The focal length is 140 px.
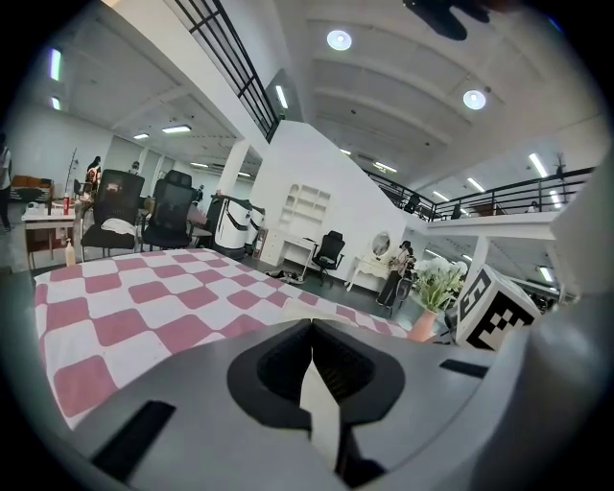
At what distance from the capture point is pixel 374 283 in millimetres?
3328

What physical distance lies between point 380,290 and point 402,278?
0.971 meters

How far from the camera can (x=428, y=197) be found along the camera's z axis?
20.501ft

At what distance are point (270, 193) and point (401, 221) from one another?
3.221 metres

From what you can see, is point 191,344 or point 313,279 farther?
point 313,279

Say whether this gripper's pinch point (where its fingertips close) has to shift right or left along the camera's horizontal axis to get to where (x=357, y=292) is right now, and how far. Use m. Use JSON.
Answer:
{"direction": "right", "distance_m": 1.074}

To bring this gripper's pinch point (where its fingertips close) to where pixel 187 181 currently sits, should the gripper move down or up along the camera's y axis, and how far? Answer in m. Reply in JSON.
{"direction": "up", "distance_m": 0.878}

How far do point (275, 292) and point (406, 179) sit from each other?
28.129ft

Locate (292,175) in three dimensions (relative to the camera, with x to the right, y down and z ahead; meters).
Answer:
(-0.393, -1.671, 3.150)

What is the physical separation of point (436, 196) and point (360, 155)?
443.6 centimetres

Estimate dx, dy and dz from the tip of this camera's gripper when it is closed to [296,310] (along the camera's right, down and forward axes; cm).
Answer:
(-3.0, 6.1, 14.6)

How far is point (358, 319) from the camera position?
1.454ft

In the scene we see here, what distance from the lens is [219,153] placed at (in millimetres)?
3898

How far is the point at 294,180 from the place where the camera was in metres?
3.153

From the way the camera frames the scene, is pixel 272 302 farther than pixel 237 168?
No

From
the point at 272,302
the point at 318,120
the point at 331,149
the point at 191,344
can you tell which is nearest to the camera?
the point at 191,344

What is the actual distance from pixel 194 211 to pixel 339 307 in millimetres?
2538

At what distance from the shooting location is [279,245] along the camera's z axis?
2.833 m

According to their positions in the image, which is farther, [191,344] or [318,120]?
[318,120]

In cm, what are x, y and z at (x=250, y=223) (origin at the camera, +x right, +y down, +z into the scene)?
(-117.8, -49.0, 280.9)

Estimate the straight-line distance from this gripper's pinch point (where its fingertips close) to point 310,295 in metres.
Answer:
0.425

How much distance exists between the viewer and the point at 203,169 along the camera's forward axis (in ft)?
17.196

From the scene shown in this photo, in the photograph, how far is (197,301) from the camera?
0.838 feet

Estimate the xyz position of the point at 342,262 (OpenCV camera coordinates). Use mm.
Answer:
(756, 328, 3294)

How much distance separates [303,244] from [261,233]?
88.1 centimetres

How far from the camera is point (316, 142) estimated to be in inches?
120.31

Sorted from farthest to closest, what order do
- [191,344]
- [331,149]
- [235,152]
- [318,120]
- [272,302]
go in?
[318,120], [331,149], [235,152], [272,302], [191,344]
